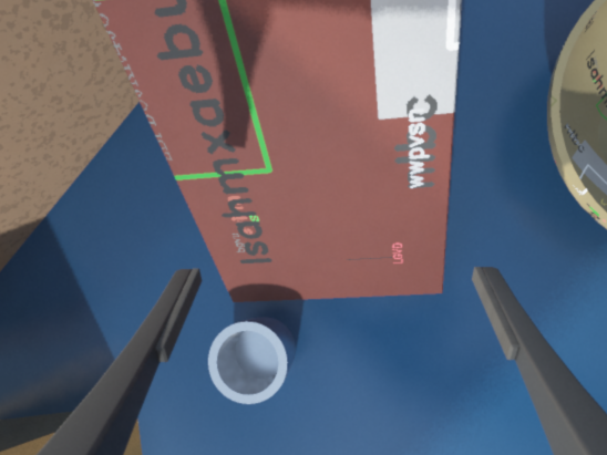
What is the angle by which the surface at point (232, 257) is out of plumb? 45°
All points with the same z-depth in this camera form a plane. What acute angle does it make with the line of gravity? 78°
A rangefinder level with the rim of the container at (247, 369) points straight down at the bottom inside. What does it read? 1.9cm
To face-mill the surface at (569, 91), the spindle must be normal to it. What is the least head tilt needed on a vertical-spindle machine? 48°
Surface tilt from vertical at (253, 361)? 90°
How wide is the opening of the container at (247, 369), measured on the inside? 2.7cm
